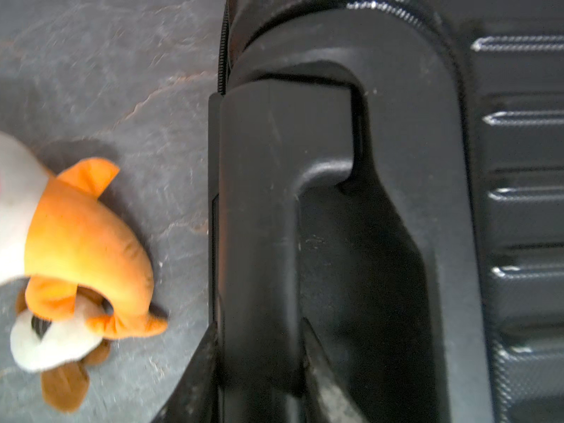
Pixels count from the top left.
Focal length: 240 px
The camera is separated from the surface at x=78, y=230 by 16.9 centimetres.
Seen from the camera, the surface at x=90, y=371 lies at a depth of 22.2 centimetres.
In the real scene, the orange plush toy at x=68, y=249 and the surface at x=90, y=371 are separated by 13.7 centimetres, point to point.
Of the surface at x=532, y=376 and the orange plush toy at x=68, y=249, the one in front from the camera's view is the surface at x=532, y=376.
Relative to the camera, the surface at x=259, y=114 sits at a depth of 7.3 centimetres.
